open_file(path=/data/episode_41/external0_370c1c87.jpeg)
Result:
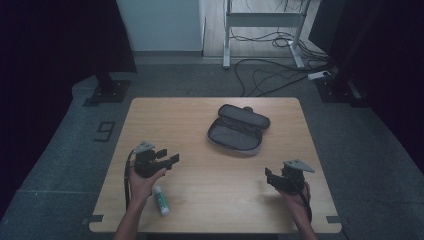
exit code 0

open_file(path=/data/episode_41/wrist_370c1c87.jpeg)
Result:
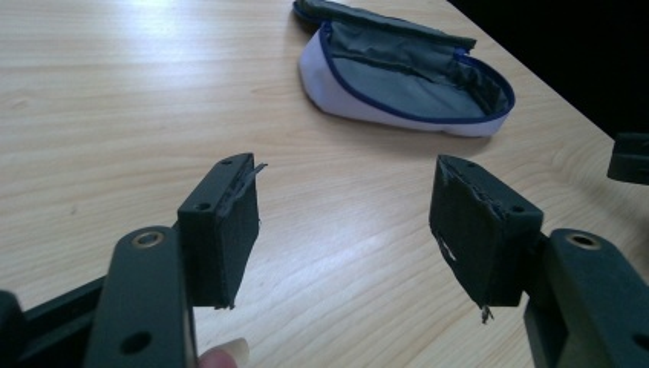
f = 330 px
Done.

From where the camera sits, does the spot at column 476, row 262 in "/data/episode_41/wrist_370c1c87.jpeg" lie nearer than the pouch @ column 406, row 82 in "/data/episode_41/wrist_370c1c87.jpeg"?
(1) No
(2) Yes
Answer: (2)
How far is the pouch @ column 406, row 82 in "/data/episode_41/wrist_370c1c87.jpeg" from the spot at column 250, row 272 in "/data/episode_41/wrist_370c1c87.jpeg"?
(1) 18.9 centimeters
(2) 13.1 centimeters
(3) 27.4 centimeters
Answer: (3)
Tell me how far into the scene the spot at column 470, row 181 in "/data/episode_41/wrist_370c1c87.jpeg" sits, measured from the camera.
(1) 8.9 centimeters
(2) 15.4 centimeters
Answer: (1)
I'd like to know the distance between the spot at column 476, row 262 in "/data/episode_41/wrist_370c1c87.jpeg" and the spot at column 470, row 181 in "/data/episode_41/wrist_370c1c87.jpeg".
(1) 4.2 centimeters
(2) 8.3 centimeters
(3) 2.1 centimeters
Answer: (3)
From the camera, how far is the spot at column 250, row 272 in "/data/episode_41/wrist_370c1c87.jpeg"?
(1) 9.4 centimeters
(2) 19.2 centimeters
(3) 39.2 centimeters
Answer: (2)
